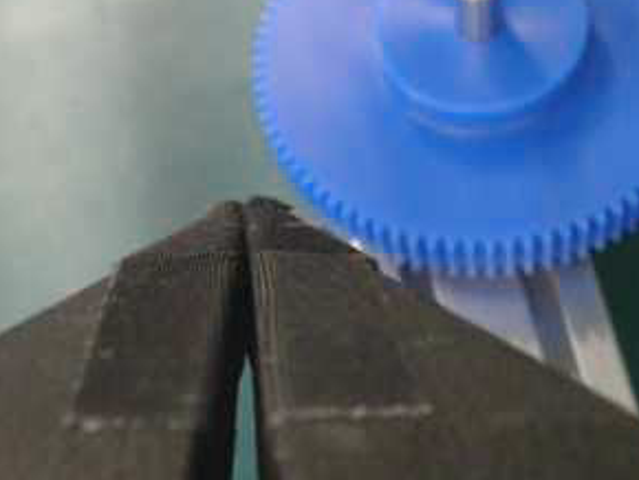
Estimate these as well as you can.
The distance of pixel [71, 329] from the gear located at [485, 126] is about 10.1 inches.
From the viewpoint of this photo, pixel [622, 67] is 14.4 inches away.
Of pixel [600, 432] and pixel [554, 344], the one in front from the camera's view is pixel [600, 432].
